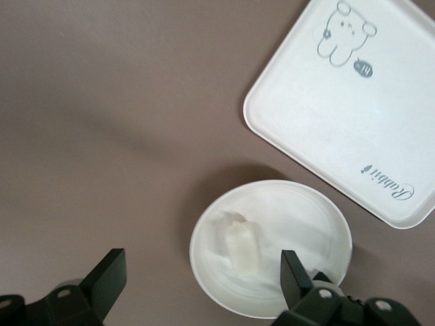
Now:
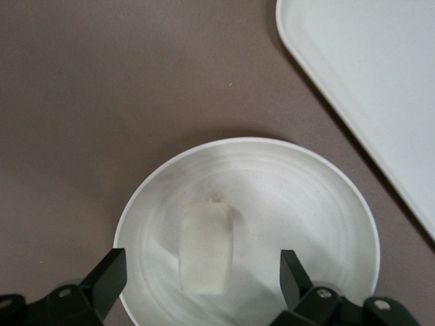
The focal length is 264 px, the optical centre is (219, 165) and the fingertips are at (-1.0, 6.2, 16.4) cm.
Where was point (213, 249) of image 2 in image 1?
[248, 251]
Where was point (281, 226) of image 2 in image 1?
[286, 223]
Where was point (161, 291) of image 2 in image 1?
[225, 280]
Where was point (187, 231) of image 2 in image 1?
[230, 245]
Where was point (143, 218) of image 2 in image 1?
[202, 241]
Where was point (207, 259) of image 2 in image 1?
[246, 257]
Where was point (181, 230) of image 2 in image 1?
[227, 244]
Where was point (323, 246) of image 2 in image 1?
[315, 227]
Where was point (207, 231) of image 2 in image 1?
[242, 242]
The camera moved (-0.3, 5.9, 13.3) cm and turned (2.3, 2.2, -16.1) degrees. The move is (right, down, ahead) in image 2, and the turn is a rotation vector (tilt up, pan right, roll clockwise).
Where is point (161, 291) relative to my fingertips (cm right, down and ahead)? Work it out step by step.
In image 1: (225, 280)
Lens distortion: small
Without the rotation = (225, 280) rotated by (-2.3, -2.2, 16.1) degrees = (181, 289)
Parallax in x = 181 - 161 = 20 px
Pixels from centre = 181 - 219 = -38 px
Depth = (focal length * move right - pixels from centre * move ahead) / parallax = (264 * (-0.3) - (-38) * 13.3) / 20 = (-79.2 - (-505.4)) / 20 = 426.2 / 20 = 21.3 cm
Right of the camera = (x - centre x) * depth / focal length = (161 - 219) * 21.3 / 264 = -4.7 cm
Down from the camera = (y - centre y) * depth / focal length = (291 - 165) * 21.3 / 264 = 10.2 cm
From the fingertips = (right, down, depth) - fingertips = (-4.7, 10.2, 21.3) - (-1.0, 6.2, 16.4) = (-3.7, 4.0, 4.9) cm
Would closing now pinch that exact spot? no
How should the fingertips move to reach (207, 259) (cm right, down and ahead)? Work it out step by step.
In image 1: (246, 257)
Lens distortion: small, but the point shifts too little to triangulate reliably
Depth ~ 19.1 cm
Right of the camera = (x - centre x) * depth / focal length = (207 - 219) * 19.1 / 264 = -0.9 cm
Down from the camera = (y - centre y) * depth / focal length = (259 - 165) * 19.1 / 264 = 6.8 cm
From the fingertips = (right, down, depth) - fingertips = (-0.9, 6.8, 19.1) - (-1.0, 6.2, 16.4) = (0.1, 0.6, 2.7) cm
Would closing now pinch that exact spot? no
